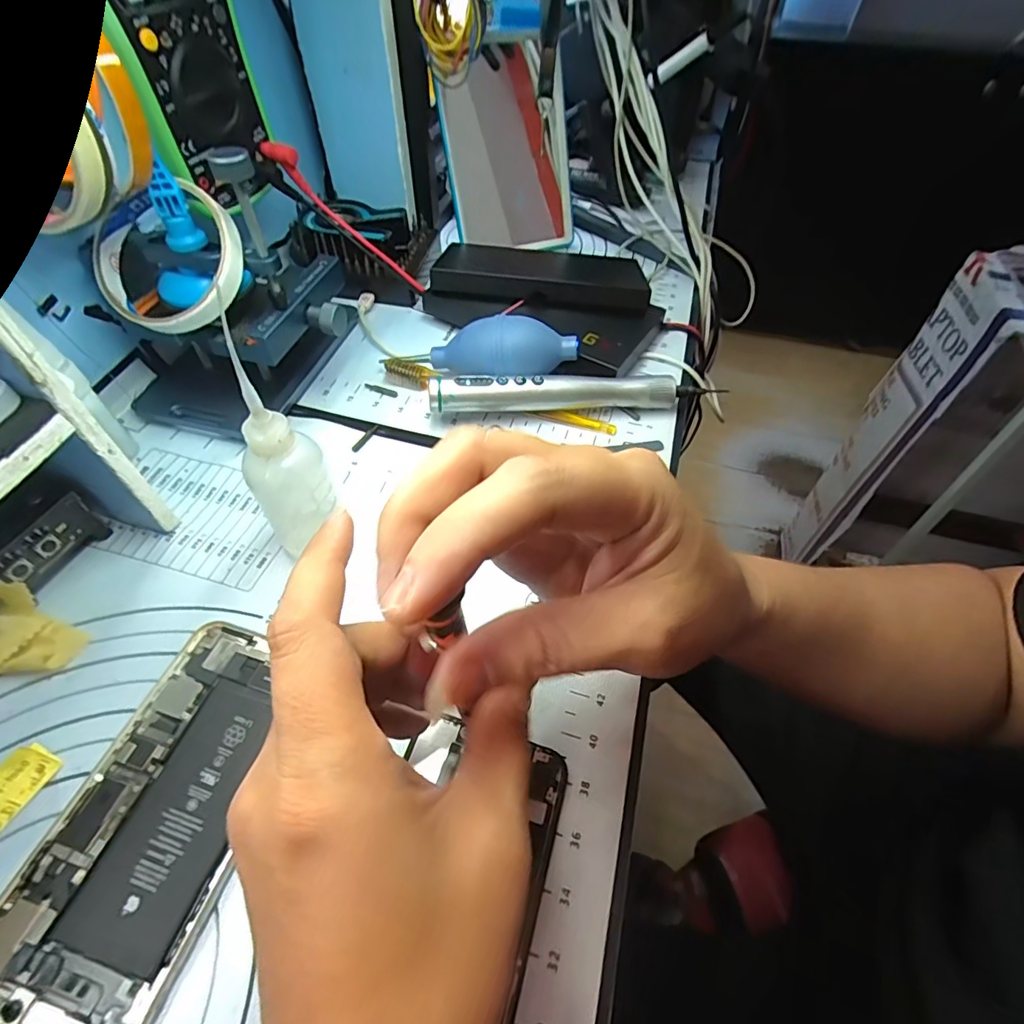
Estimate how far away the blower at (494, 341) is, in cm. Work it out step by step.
Opposite edges: (408, 358), (578, 357)
Physical size ≈ 12.1 cm
Apparent size = sqrt((578 - 408)^2 + (358 - 357)^2) = 170 px
Focal length ≈ 510 px
Depth = focal length * physical size / apparent size = 510 * 12.1 / 170 = 36.3 cm
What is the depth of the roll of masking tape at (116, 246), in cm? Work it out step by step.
Opposite edges: (107, 304), (235, 224)
Physical size ≈ 8.6 cm
Apparent size = sqrt((235 - 107)^2 + (304 - 224)^2) = 151 px
Depth = focal length * physical size / apparent size = 510 * 8.6 / 151 = 29.0 cm
